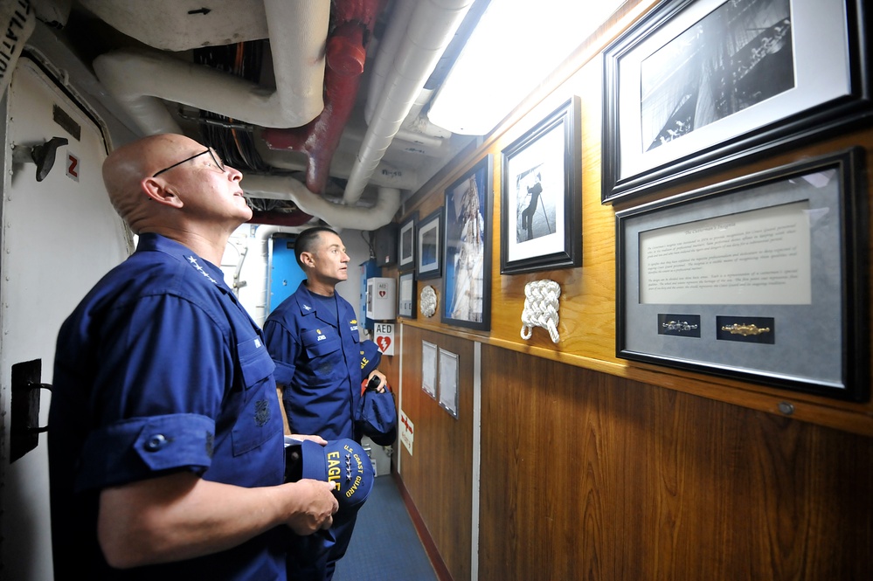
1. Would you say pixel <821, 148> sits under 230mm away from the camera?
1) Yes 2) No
2) No
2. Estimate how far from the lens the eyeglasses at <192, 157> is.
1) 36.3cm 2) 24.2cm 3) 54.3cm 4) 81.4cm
4) 81.4cm
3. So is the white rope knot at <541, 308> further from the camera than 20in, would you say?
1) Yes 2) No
1) Yes
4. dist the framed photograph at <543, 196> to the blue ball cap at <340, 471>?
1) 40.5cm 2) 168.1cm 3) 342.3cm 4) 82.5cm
4) 82.5cm
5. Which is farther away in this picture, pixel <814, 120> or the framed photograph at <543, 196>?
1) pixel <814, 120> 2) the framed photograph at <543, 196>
2) the framed photograph at <543, 196>
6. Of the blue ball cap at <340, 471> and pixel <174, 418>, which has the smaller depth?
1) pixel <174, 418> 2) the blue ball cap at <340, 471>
1) pixel <174, 418>
